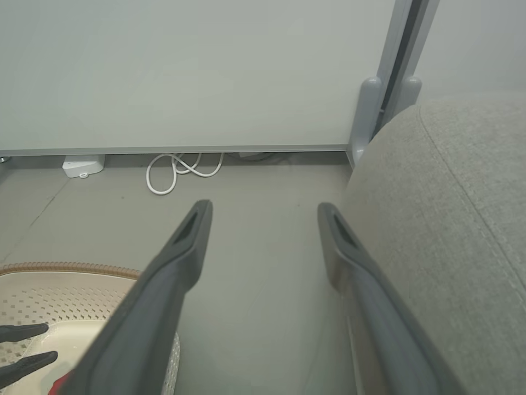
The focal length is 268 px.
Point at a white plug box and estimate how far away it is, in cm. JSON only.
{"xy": [82, 165], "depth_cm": 68.6}
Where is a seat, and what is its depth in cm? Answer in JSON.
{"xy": [493, 220], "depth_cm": 15.8}
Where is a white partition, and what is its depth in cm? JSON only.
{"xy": [164, 71], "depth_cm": 51.8}
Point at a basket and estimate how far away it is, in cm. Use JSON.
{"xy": [43, 268], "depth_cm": 33.8}
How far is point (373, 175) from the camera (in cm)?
28.0
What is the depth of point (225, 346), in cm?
41.7
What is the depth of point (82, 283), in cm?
35.6
